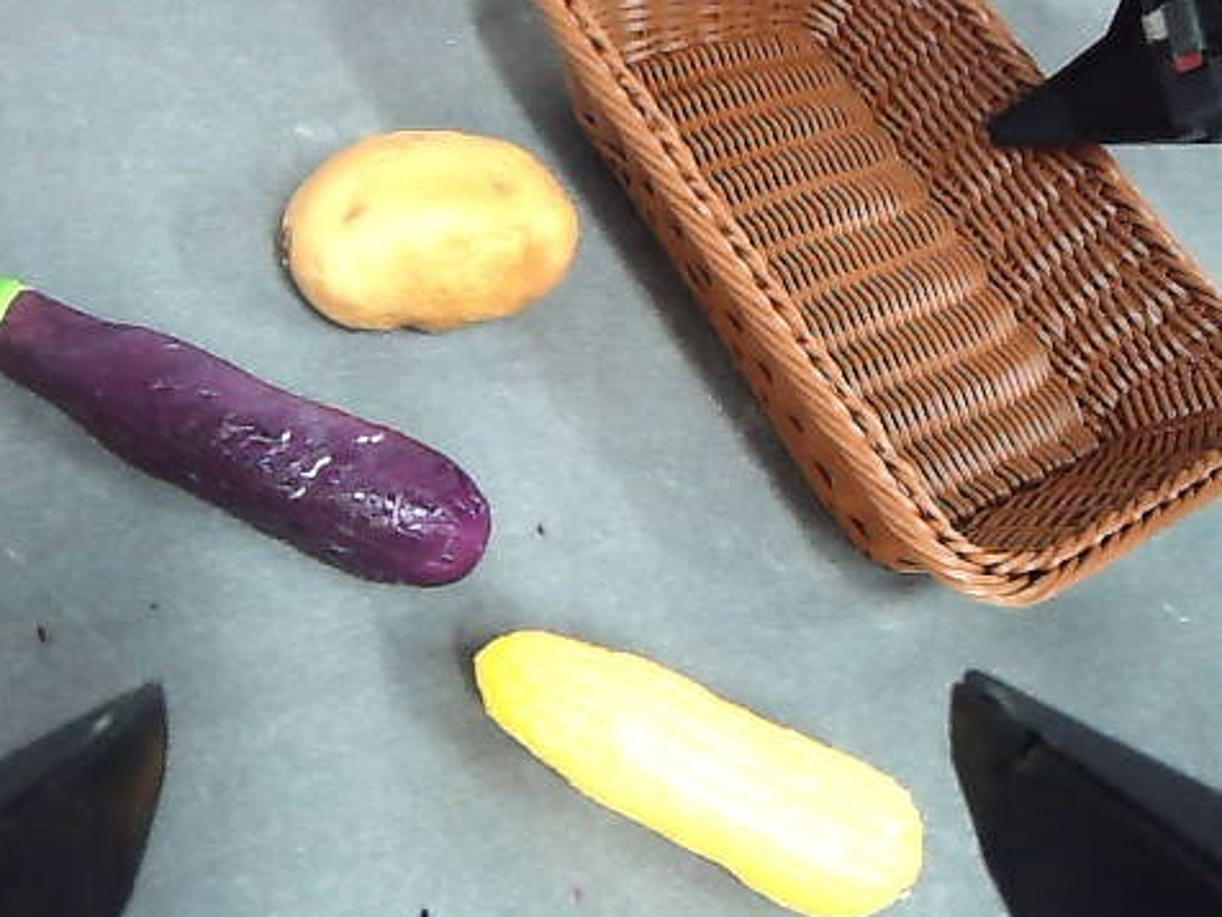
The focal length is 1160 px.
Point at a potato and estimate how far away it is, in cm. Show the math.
Location: (427, 229)
Endpoints: (281, 231), (581, 231)
Apparent size = 581 − 281 = 300 px
Physical size ≈ 9.6 cm
Distance = focal length × physical size ÷ apparent size = 1160 × 9.6 ÷ 300 = 37.1 cm
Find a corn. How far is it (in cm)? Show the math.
Location: (697, 774)
Endpoints: (472, 658), (915, 880)
Apparent size = √((915 − 472)² + (880 − 658)²) = 496 px
Physical size ≈ 13.4 cm
Distance = focal length × physical size ÷ apparent size = 1160 × 13.4 ÷ 496 = 31.3 cm
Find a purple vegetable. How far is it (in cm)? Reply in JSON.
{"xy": [237, 435], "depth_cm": 31.5}
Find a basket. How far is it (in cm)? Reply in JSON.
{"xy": [671, 196], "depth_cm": 38.3}
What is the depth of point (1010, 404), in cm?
45.8
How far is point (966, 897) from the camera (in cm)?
36.2
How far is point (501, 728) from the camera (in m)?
0.34
